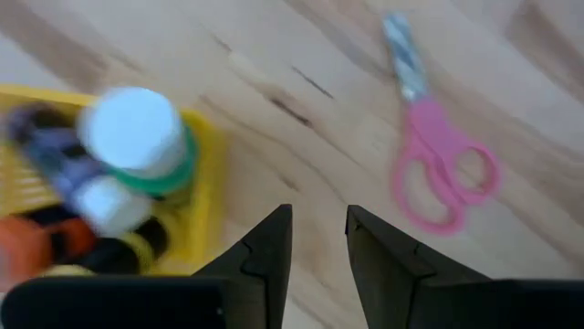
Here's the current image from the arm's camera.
The left/right gap between the gripper fingers and the pink scissors measures 6.9 cm to the right.
Lining my fingers up with the basket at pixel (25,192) takes a sideways move of 18.4 cm to the left.
Going by the hand-eye camera, the hand must shift toward the pink scissors up.
